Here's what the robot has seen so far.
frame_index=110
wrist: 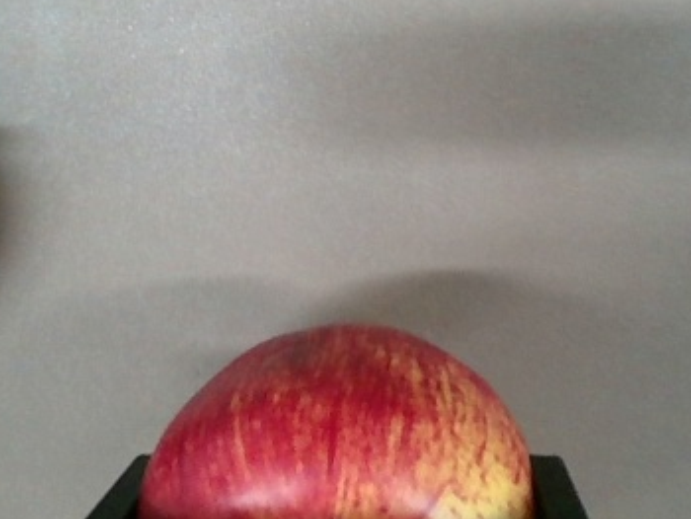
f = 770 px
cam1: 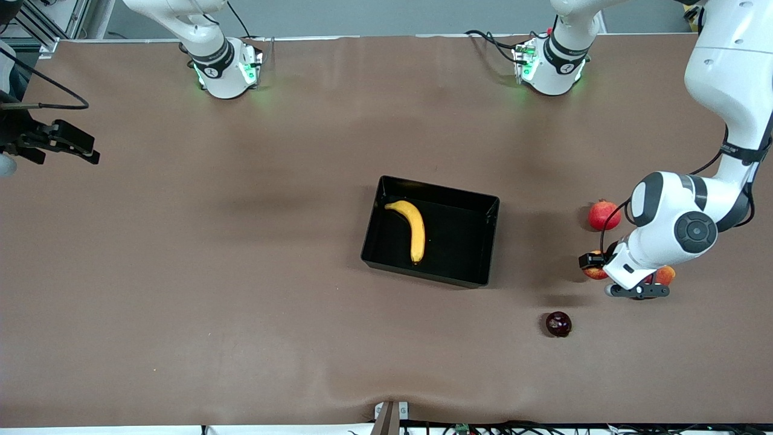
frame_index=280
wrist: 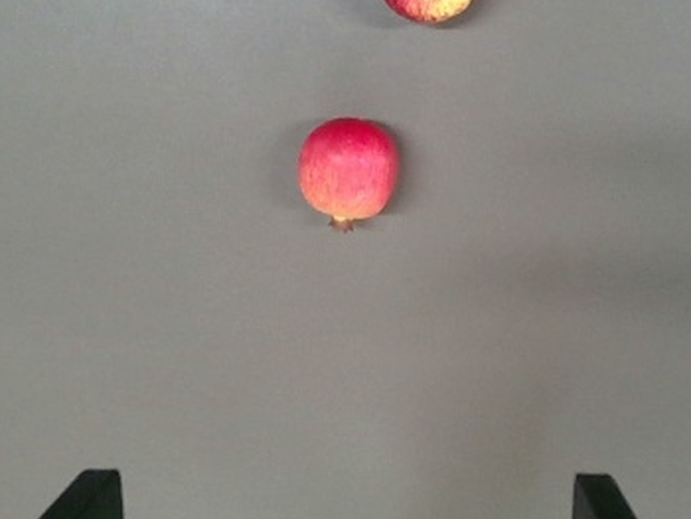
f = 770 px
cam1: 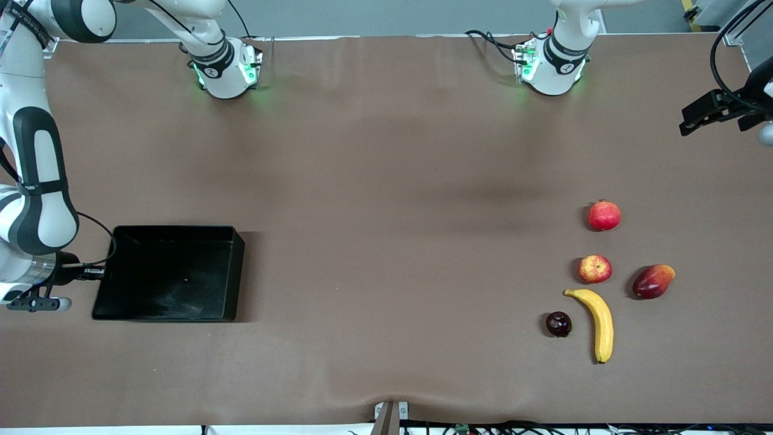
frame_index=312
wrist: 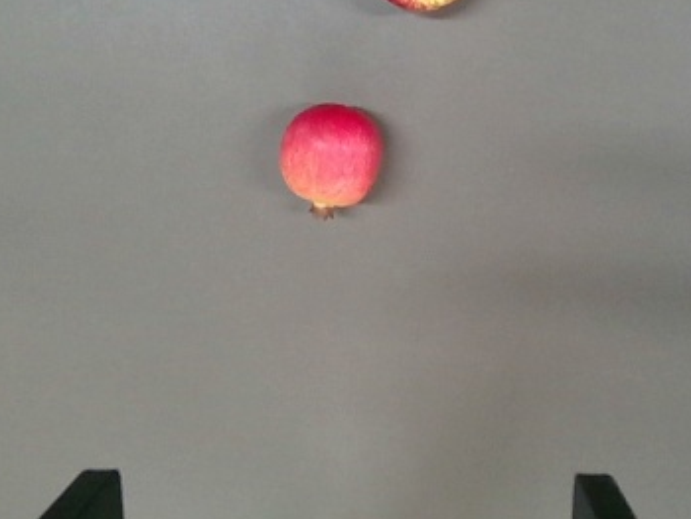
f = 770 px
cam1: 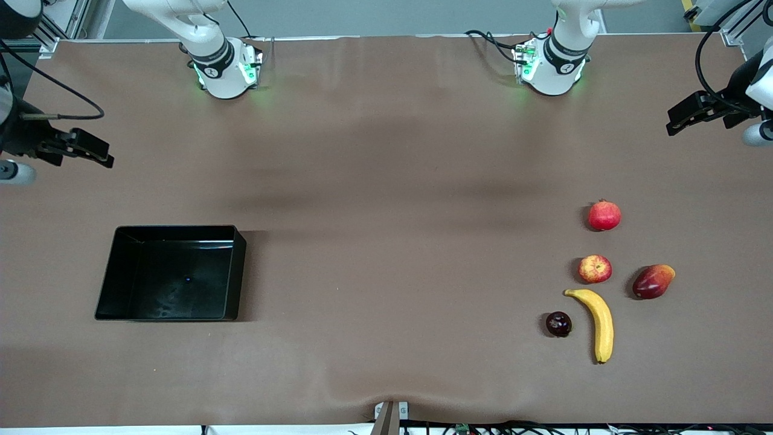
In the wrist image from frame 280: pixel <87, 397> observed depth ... 71.9cm
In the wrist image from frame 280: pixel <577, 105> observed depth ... 58.7cm
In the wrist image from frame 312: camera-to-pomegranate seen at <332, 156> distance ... 55.2cm
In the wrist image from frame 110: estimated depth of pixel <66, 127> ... 19.8cm
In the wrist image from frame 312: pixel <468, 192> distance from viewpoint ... 61.1cm
